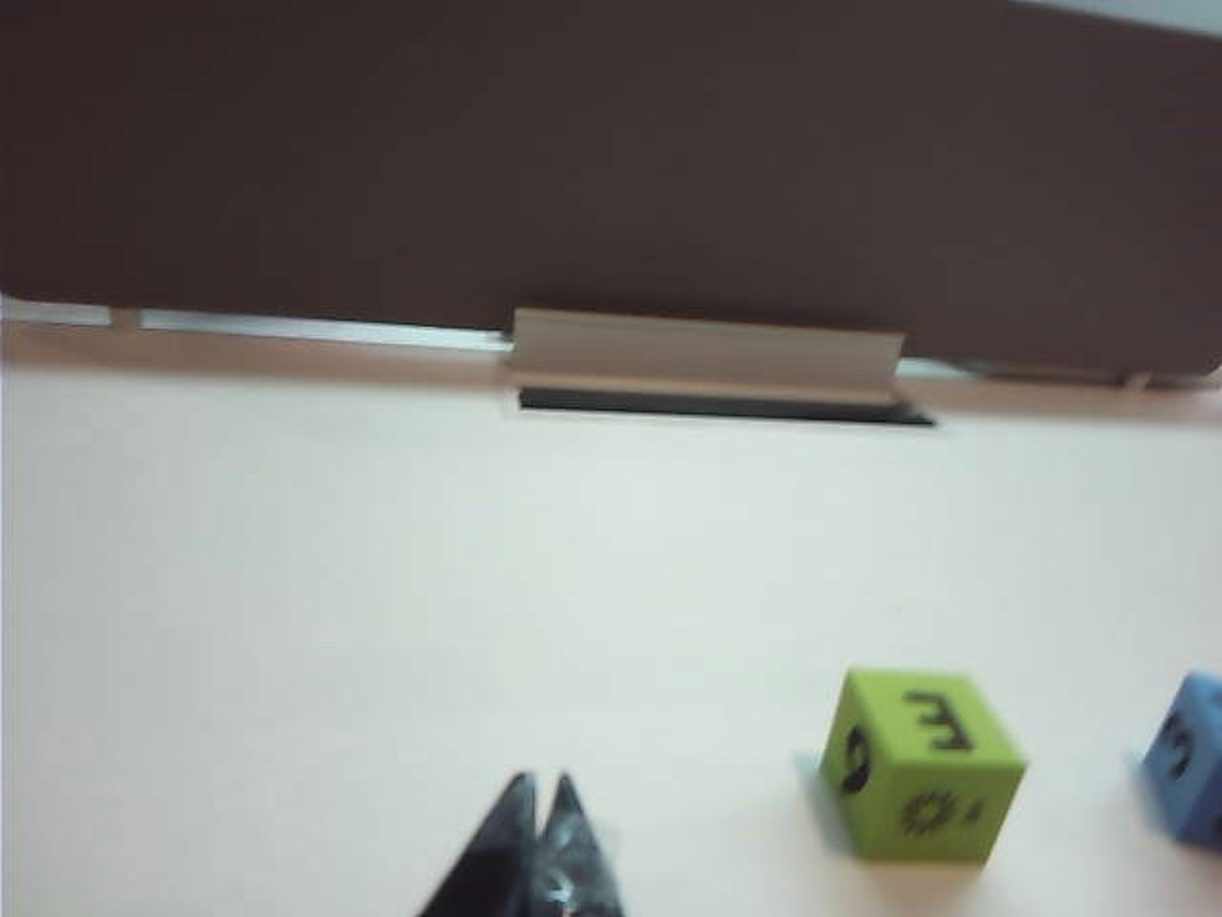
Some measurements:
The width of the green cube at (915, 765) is 7.5 centimetres.
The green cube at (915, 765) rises 5.1 centimetres from the table.
